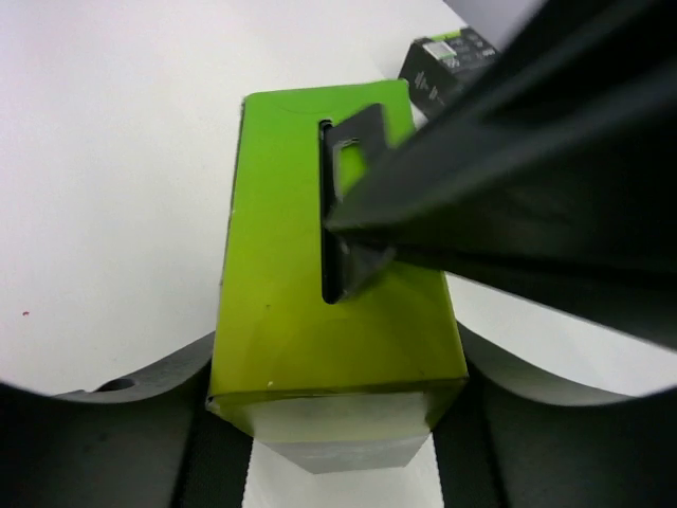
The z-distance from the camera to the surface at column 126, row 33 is 40 centimetres.
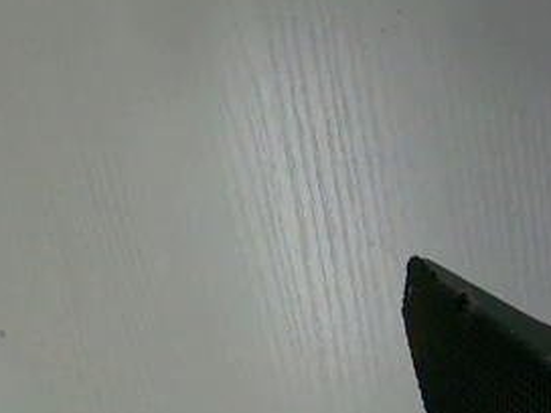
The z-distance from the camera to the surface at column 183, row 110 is 31 centimetres.
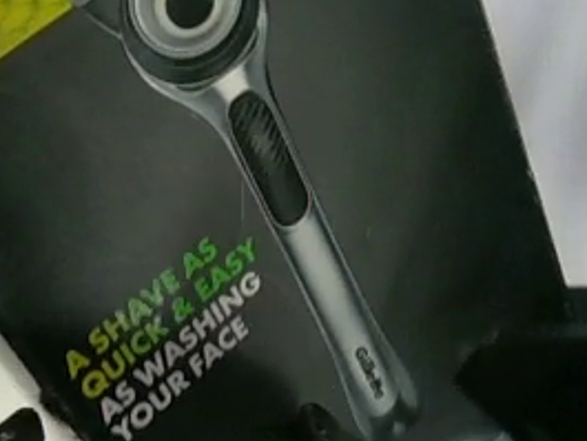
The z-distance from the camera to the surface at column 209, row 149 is 13 centimetres.
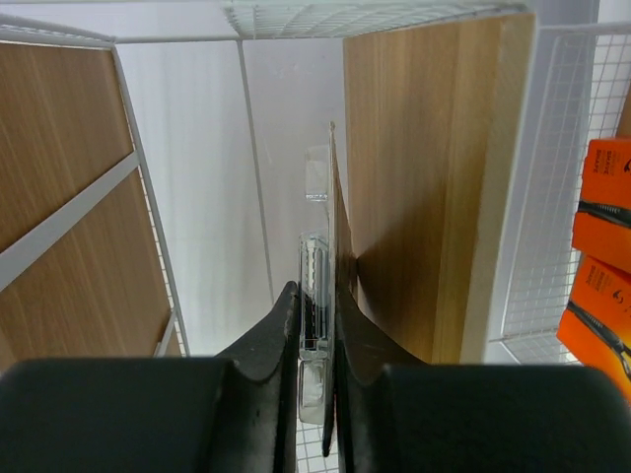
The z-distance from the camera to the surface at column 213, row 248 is 41 centimetres.
